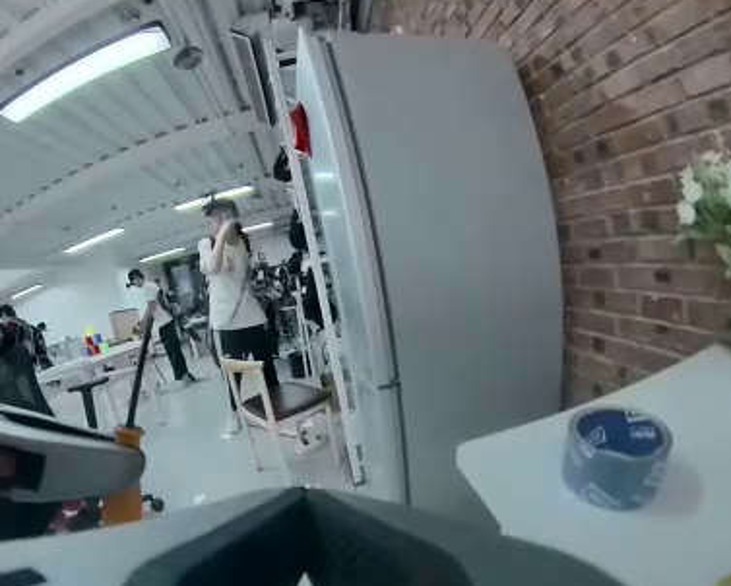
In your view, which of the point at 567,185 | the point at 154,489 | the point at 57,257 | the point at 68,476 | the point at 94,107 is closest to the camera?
the point at 68,476

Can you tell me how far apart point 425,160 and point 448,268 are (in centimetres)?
24.2

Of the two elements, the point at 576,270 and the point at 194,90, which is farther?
the point at 194,90

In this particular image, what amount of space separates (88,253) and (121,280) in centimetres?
63.2

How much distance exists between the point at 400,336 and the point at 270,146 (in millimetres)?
3777

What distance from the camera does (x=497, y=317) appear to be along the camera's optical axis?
0.693 meters

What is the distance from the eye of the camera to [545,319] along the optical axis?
73.2 centimetres

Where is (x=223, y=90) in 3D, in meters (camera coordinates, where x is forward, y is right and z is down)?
(2.391, -1.243, -1.990)

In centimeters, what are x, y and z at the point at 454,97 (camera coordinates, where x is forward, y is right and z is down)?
(65.8, 22.0, -46.4)

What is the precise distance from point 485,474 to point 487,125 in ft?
2.446

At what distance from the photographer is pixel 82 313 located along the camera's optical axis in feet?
9.246

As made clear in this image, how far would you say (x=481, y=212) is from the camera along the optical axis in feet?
2.217

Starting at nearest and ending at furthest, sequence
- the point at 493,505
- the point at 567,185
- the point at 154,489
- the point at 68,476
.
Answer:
the point at 68,476 → the point at 493,505 → the point at 567,185 → the point at 154,489

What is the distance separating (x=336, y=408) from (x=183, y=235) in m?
3.109

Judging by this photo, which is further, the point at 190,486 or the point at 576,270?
the point at 190,486

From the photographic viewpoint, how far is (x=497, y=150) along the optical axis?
0.685 meters

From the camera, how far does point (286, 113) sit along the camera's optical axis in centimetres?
108.6

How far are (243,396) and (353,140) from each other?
1250 mm

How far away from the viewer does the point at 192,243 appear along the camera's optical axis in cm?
328.7

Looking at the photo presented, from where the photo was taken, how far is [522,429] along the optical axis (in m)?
0.296

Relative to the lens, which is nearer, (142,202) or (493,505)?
(493,505)

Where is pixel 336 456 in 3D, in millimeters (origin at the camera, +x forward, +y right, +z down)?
(1314, -128, 815)

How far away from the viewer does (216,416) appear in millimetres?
2088
